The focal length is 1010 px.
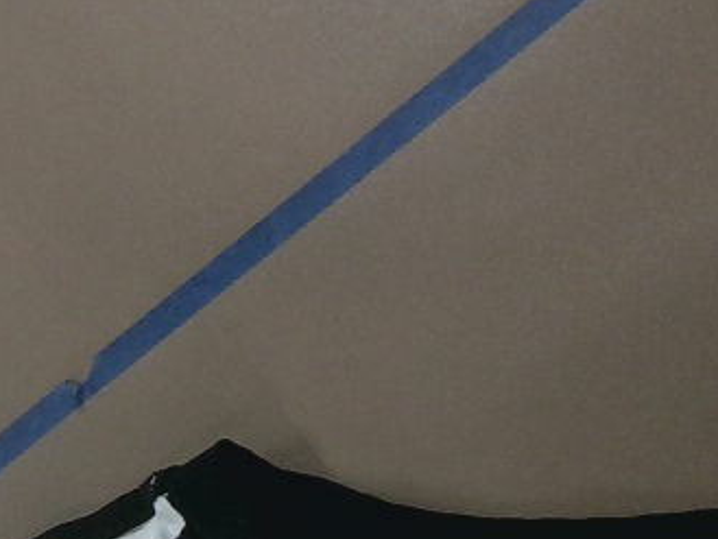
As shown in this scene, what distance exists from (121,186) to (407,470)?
127 millimetres

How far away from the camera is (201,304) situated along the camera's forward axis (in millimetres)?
304

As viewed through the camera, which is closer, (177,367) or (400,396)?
(400,396)

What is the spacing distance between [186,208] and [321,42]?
0.06 metres

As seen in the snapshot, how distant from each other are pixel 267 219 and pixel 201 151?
3.1 centimetres

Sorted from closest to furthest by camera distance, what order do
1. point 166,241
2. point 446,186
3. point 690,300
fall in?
point 690,300 → point 446,186 → point 166,241

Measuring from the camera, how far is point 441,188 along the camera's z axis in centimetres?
28.8

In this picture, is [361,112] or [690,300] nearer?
[690,300]

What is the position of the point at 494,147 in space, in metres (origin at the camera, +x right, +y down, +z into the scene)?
(0.038, -0.034, 0.286)

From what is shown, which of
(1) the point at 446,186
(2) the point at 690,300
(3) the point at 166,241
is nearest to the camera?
(2) the point at 690,300

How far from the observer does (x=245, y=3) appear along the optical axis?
12.45 inches

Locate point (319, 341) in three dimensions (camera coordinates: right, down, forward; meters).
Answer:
(-0.011, 0.021, 0.291)

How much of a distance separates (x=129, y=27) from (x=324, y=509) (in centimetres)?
16.4

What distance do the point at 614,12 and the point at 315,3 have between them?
0.286 feet

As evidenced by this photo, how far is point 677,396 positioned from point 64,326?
185 millimetres

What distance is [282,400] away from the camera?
0.957 ft

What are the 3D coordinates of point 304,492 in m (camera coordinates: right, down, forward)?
(-0.016, 0.063, 0.283)

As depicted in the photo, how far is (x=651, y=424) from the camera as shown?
0.26m

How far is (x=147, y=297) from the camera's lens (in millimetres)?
310

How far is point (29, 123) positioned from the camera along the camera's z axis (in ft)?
1.09

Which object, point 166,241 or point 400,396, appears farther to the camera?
point 166,241

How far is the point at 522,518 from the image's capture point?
0.27 m

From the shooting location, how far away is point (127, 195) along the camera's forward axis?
1.040 feet
